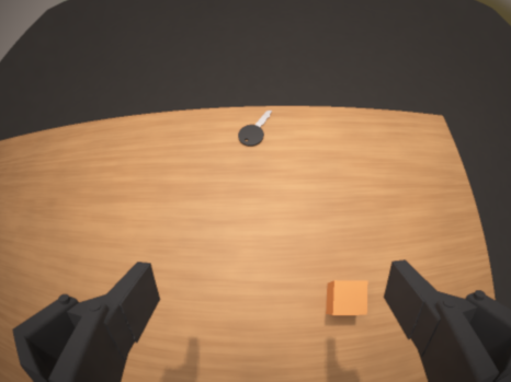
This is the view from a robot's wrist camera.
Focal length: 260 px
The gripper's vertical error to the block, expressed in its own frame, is 2.5 inches down.
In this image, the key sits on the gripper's left.
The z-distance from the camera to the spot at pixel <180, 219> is 9.1 inches.
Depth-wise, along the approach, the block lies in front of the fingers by 2.5 inches.
